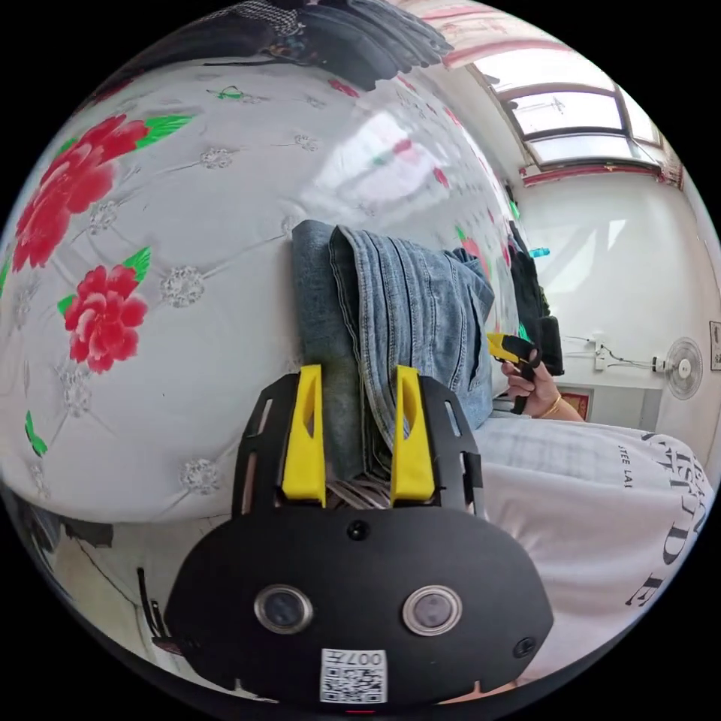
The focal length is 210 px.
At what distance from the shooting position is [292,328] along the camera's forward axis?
0.196m

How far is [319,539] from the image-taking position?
4.3 centimetres

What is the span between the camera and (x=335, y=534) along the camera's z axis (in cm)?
4.5

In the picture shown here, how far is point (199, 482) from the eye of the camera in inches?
5.01

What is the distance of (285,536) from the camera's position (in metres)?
0.043

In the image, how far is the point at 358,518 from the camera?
4.9cm
